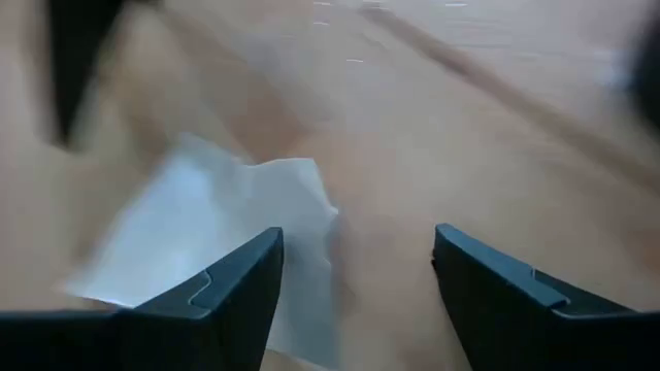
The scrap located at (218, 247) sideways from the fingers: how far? left 0.053 metres
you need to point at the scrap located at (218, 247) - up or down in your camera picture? down
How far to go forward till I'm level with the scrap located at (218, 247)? 0.015 metres
